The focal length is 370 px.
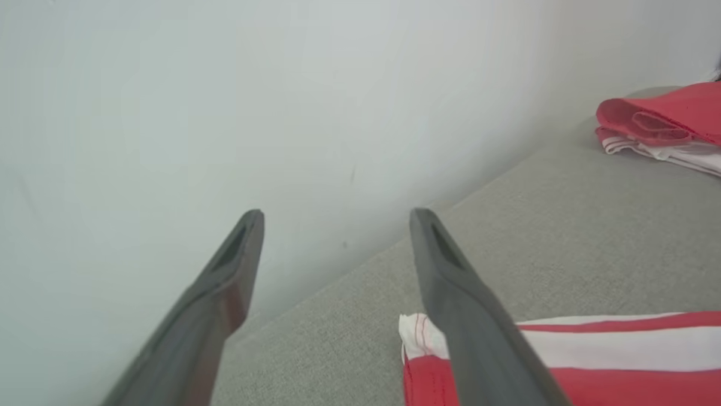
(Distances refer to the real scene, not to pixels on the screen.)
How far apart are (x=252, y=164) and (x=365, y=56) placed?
16.9 centimetres

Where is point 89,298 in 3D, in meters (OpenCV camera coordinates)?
(-0.257, 0.090, 0.318)

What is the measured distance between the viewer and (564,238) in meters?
0.314

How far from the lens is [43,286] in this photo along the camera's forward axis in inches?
11.48

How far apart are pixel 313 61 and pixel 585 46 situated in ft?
1.655

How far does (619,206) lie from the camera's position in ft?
1.098

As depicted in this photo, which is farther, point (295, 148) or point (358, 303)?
point (295, 148)

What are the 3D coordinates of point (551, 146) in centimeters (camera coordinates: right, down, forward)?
(22.8, -6.8, 45.0)

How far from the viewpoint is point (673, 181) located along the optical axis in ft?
1.147

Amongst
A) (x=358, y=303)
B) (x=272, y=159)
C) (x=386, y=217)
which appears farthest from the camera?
(x=386, y=217)

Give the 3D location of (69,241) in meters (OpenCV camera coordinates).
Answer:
(-0.253, 0.034, 0.293)

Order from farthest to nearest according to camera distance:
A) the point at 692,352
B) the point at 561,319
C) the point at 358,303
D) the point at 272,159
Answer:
the point at 272,159
the point at 358,303
the point at 561,319
the point at 692,352

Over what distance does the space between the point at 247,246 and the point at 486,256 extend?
10.29 inches

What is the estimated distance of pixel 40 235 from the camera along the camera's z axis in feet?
0.913

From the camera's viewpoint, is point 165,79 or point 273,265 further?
point 273,265

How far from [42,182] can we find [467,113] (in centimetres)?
49.3

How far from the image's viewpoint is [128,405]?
0.181 feet

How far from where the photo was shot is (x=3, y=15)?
22.0 cm

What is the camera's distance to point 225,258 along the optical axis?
0.089 m

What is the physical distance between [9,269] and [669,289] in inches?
19.96

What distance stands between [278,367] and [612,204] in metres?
0.319

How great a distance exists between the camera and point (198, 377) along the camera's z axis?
0.066 m
